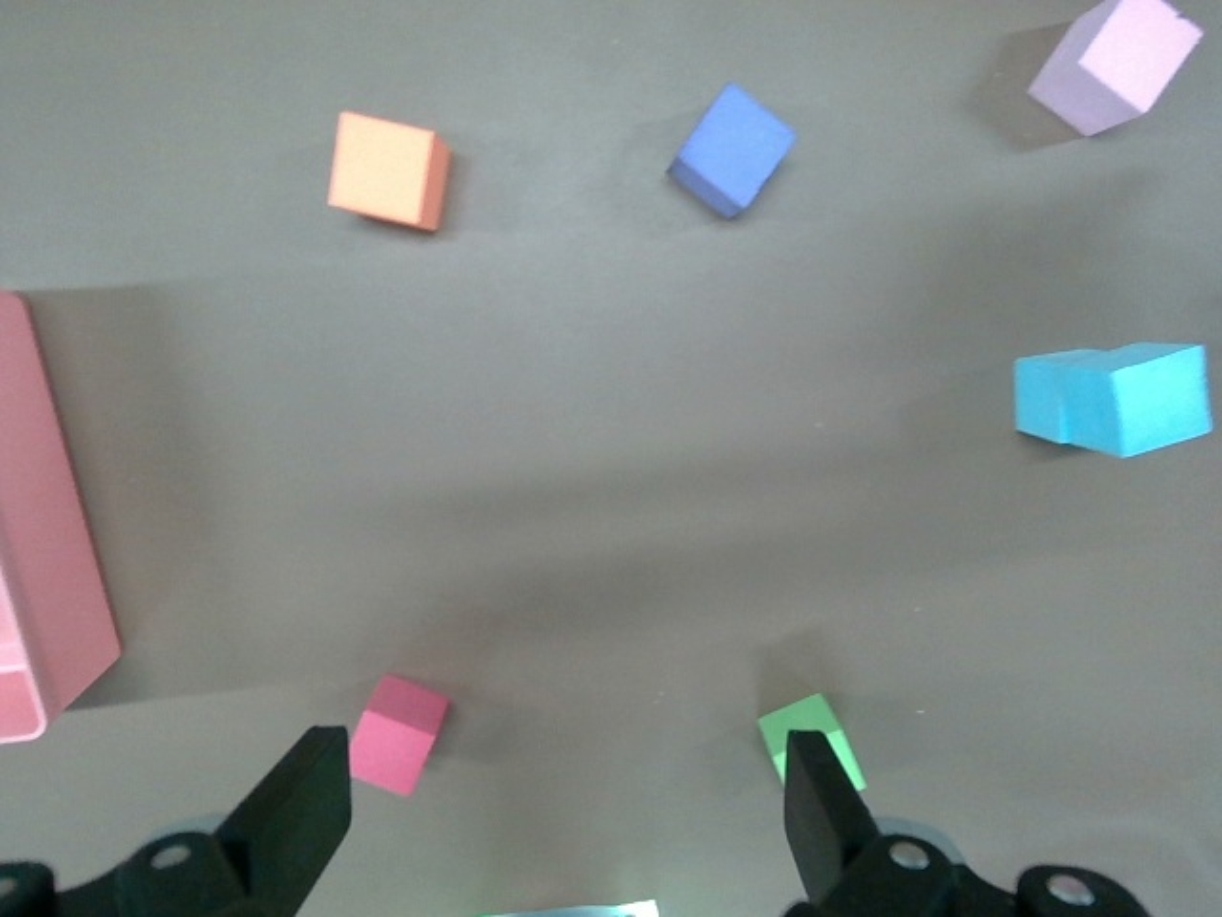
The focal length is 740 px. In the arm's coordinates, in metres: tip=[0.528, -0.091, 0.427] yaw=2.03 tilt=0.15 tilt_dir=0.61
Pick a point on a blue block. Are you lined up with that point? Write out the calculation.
Blue block: at (739, 142)
Spot straight below the gripper: (590, 418)
Gap right in the image ≈ 0.105 m
Gap up in the image ≈ 0.192 m
Image right, in the arm's axes = (cos(yaw), sin(yaw)) = (cos(2.03), sin(2.03)) = (-0.443, 0.896)
Image up, in the arm's axes = (-sin(yaw), cos(yaw)) = (-0.896, -0.443)
Move = gap right × image right + gap up × image up = 0.105 × (-0.443, 0.896) + 0.192 × (-0.896, -0.443) = (-0.219, 0.009) m
Target = tip + move = (0.528, -0.091) + (-0.219, 0.009) = (0.309, -0.082) m
Length of the move = √((-0.219)² + 0.009²) = 0.219 m
Lined up (within 0.02 m)? 0.219 ≥ 0.02, so no
